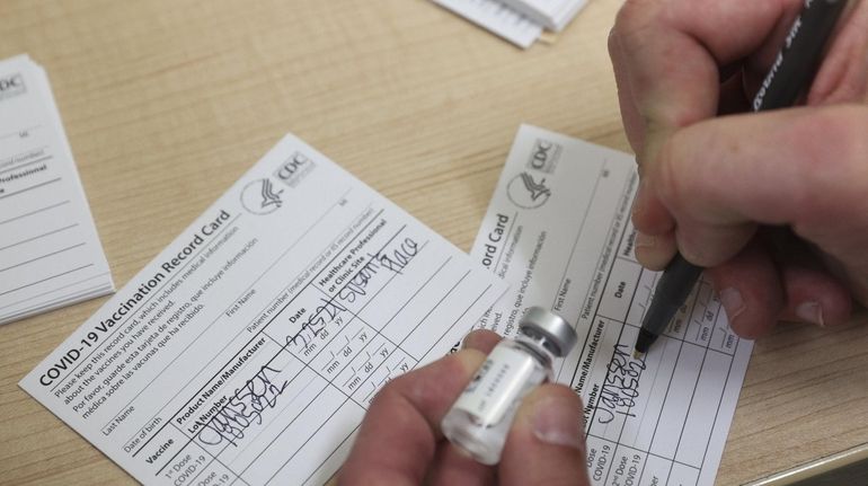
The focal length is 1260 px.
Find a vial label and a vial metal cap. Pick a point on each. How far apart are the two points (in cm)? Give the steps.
Vial label: pixel (496, 385), depth ≈ 26.5 cm
Vial metal cap: pixel (549, 328), depth ≈ 27.4 cm
Offset in the image plane ≈ 1.6 cm
Depth offset = 27.4 − 26.5 = 0.9 cm
Total distance = √(offset in the image plane² + depth offset²) = √(1.6² + 0.9²) = 1.8 cm
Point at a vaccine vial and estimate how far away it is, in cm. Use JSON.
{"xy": [506, 383], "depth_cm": 26.6}
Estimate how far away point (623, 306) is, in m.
0.322
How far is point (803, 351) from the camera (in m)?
0.314
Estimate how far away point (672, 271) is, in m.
0.301
